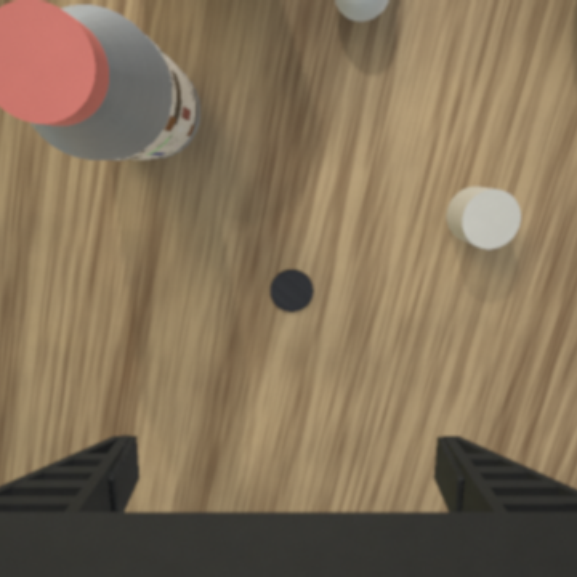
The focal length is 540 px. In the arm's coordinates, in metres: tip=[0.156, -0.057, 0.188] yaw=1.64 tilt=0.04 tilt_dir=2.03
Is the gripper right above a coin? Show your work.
Coin: at (292, 290)
Going straight down, the gripper lands at: (275, 282)
Offset right in the picture ≈ 0.010 m
Offset up in the picture ≈ -0.005 m
Picture right, in the arm's axes = (cos(yaw), sin(yaw)) = (cos(1.64), sin(1.64)) = (-0.069, 0.998)
Picture up, in the arm's axes = (-sin(yaw), cos(yaw)) = (-0.998, -0.069)
Move = offset right × picture right + offset up × picture up = 0.010 × (-0.069, 0.998) + (-0.005) × (-0.998, -0.069) = (0.004, 0.010) m
Target = tip + move = (0.156, -0.057) + (0.004, 0.010) = (0.160, -0.047) m
Length of the move = √(0.004² + 0.010²) = 0.011 m
Lined up (within 0.02 m)? 0.011 < 0.02, so yes
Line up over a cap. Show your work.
Cap: at (484, 217)
Going straight down, the gripper lands at: (275, 282)
Offset right in the picture ≈ 0.108 m
Offset up in the picture ≈ 0.040 m
Picture right, in the arm's axes = (cos(yaw), sin(yaw)) = (cos(1.64), sin(1.64)) = (-0.069, 0.998)
Picture up, in the arm's axes = (-sin(yaw), cos(yaw)) = (-0.998, -0.069)
Move = offset right × picture right + offset up × picture up = 0.108 × (-0.069, 0.998) + 0.040 × (-0.998, -0.069) = (-0.047, 0.105) m
Target = tip + move = (0.156, -0.057) + (-0.047, 0.105) = (0.109, 0.048) m
Length of the move = √((-0.047)² + 0.105²) = 0.115 m
Lined up to begin with (within 0.02 m)? 0.115 ≥ 0.02, so no
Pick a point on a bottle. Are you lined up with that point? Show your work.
Bottle: at (77, 79)
Going straight down, the gripper lands at: (275, 282)
Offset right in the picture ≈ -0.054 m
Offset up in the picture ≈ 0.088 m
Picture right, in the arm's axes = (cos(yaw), sin(yaw)) = (cos(1.64), sin(1.64)) = (-0.069, 0.998)
Picture up, in the arm's axes = (-sin(yaw), cos(yaw)) = (-0.998, -0.069)
Move = offset right × picture right + offset up × picture up = -0.054 × (-0.069, 0.998) + 0.088 × (-0.998, -0.069) = (-0.084, -0.060) m
Target = tip + move = (0.156, -0.057) + (-0.084, -0.060) = (0.072, -0.117) m
Length of the move = √((-0.084)² + (-0.060)²) = 0.103 m
Lined up (within 0.02 m)? 0.103 ≥ 0.02, so no
